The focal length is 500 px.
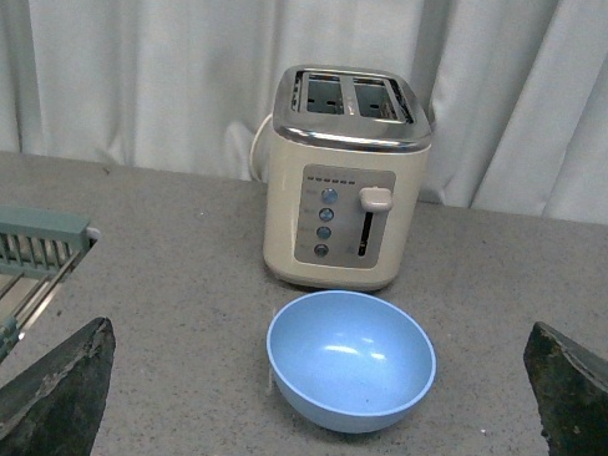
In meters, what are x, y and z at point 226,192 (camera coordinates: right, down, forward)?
(-0.114, -0.051, 0.721)

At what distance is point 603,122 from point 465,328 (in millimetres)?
352

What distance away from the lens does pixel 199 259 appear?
1.886ft

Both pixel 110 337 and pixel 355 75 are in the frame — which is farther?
pixel 355 75

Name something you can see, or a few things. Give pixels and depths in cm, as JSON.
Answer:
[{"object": "blue bowl", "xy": [350, 359], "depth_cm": 45.7}]

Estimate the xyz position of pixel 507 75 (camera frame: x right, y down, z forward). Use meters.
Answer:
(0.258, -0.194, 0.656)

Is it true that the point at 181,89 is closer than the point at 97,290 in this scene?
No

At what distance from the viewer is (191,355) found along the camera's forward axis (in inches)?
17.69

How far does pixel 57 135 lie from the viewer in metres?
0.750

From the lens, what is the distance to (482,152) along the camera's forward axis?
711mm

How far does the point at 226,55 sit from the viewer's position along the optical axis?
0.670 metres

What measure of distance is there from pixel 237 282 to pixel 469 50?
0.391 meters

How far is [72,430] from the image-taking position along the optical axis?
0.257 feet

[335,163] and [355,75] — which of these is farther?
[355,75]

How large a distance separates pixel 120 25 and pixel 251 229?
336 mm

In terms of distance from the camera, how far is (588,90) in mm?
635

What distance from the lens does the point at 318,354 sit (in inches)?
17.84

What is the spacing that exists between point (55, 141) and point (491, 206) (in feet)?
2.193
